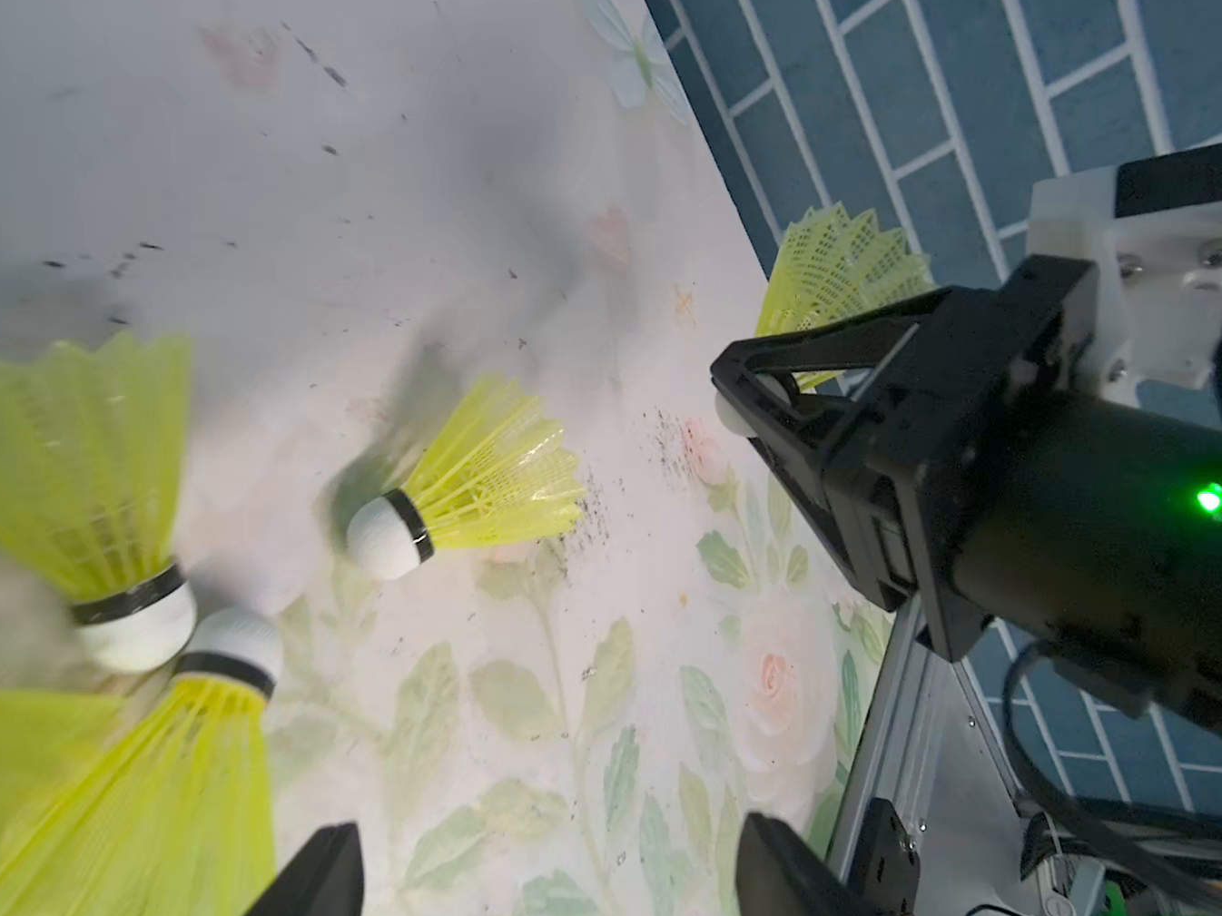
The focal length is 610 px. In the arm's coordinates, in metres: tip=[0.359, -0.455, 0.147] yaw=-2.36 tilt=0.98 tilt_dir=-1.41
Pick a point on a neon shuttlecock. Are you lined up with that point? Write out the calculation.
Neon shuttlecock: at (74, 494)
Going straight down, the gripper lands at: (276, 751)
Error right in the image ≈ -0.063 m
Error up in the image ≈ 0.058 m
Image right, in the arm's axes = (cos(yaw), sin(yaw)) = (cos(-2.36), sin(-2.36)) = (-0.710, -0.704)
Image up, in the arm's axes = (-sin(yaw), cos(yaw)) = (0.704, -0.710)
Move = error right × image right + error up × image up = -0.063 × (-0.710, -0.704) + 0.058 × (0.704, -0.710) = (0.086, 0.003) m
Goal = tip + move = (0.359, -0.455) + (0.086, 0.003) = (0.445, -0.452) m
Length of the move = √(0.086² + 0.003²) = 0.086 m
Lined up (within 0.02 m)? 0.086 ≥ 0.02, so no
